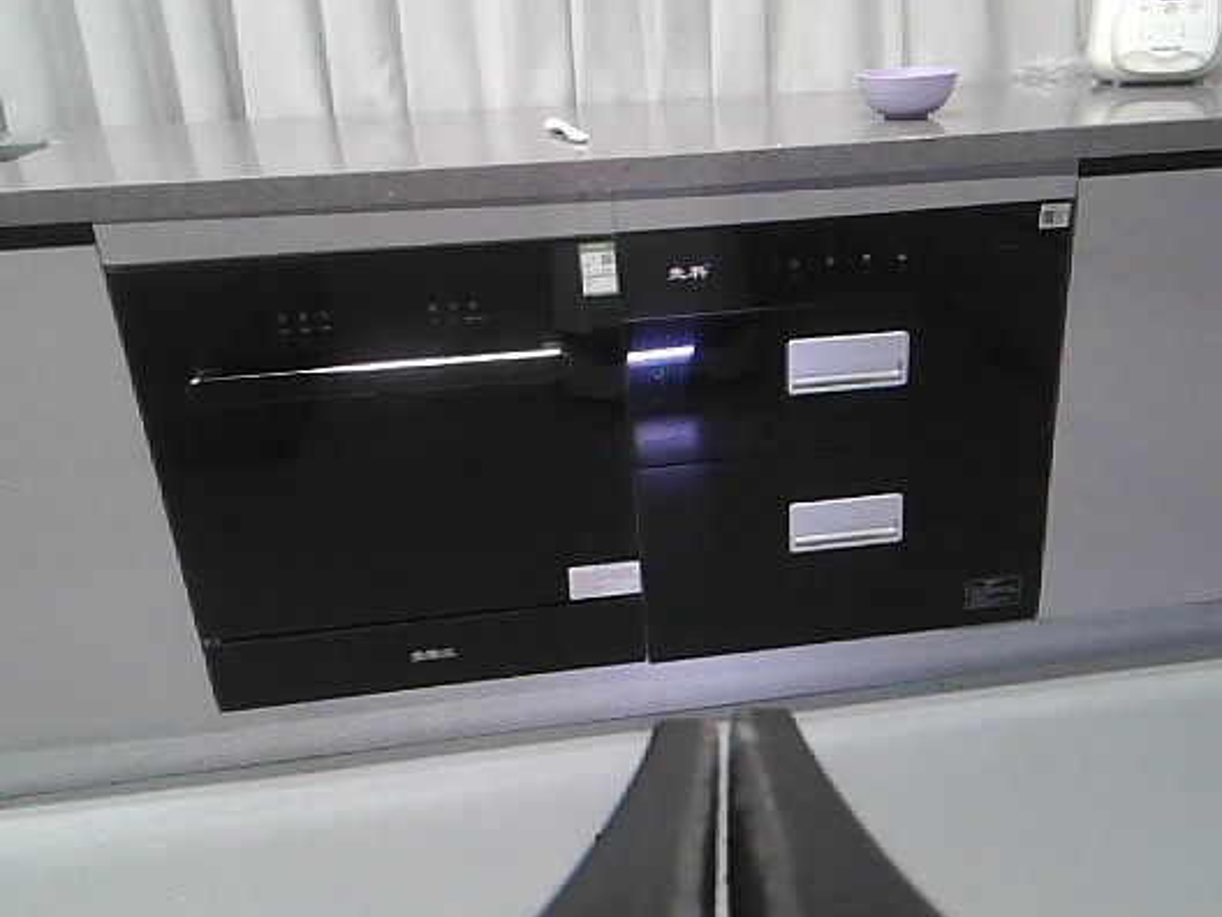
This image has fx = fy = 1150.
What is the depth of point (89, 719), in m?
1.542
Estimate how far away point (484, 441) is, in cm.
146.5
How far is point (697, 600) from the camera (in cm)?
162.0
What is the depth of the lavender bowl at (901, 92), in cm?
149.4
